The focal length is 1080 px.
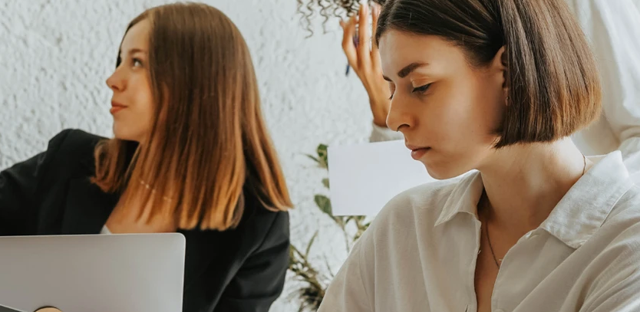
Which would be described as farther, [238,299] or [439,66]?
[238,299]

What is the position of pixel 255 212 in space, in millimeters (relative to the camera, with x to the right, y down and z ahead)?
(-121, 106, 2014)

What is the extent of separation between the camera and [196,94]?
202 cm

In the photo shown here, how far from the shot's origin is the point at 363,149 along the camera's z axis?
2050 mm

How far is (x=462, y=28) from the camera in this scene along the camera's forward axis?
1.06 meters

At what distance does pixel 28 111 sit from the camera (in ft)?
7.90

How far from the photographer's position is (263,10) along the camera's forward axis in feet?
8.39

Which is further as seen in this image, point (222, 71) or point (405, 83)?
point (222, 71)

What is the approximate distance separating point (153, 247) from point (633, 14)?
858 mm

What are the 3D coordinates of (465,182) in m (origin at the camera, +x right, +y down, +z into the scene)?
(0.16, 0.03, 1.22)

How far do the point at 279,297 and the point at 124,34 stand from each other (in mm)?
735

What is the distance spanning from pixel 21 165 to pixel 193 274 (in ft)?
1.71

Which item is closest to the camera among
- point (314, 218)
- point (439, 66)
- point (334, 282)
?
point (439, 66)

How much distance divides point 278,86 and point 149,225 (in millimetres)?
685

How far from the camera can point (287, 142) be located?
8.51ft

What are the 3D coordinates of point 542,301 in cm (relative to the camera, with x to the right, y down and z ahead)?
(21, 14, 107)

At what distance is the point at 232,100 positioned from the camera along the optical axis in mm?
2046

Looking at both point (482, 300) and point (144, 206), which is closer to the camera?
point (482, 300)

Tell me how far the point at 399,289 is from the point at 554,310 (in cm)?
19

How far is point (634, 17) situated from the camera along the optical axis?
1.69m

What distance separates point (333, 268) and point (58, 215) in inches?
30.5

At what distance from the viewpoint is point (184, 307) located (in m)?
1.93

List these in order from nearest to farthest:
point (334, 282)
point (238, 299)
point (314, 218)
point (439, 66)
point (439, 66) → point (334, 282) → point (238, 299) → point (314, 218)
